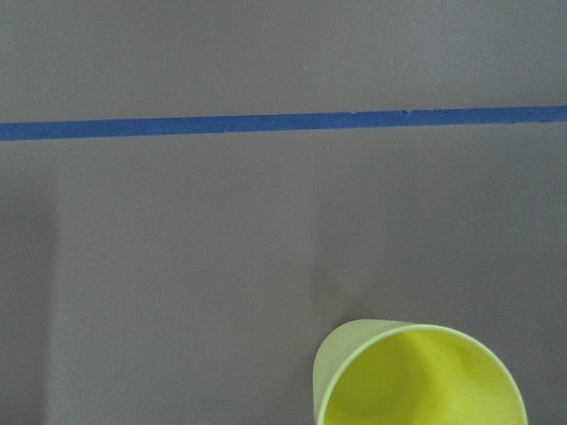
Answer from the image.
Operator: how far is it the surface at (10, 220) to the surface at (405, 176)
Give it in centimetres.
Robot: 22.1 cm.
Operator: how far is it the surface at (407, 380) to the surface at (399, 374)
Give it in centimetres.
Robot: 0.5 cm.
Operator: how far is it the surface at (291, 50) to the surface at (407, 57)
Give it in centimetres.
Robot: 7.0 cm.
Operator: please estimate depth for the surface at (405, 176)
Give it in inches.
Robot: 9.5 in.
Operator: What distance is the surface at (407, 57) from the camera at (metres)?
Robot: 0.247 m.
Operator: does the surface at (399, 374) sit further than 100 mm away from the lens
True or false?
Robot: True.
